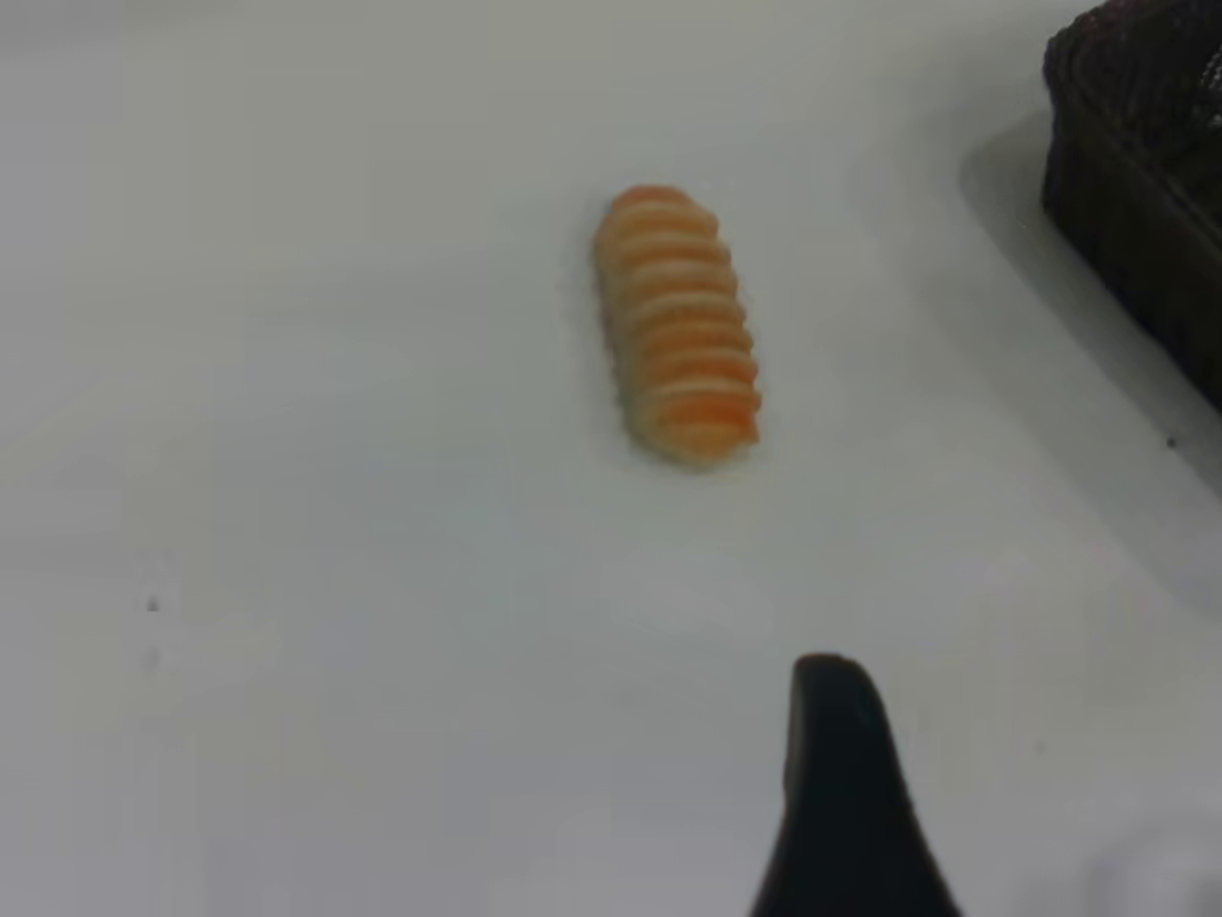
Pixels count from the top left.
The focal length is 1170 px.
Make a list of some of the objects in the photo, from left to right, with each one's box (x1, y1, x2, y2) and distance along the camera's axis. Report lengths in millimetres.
- orange ridged bread toy: [596, 185, 760, 466], 520 mm
- black mesh basket: [1043, 0, 1222, 409], 528 mm

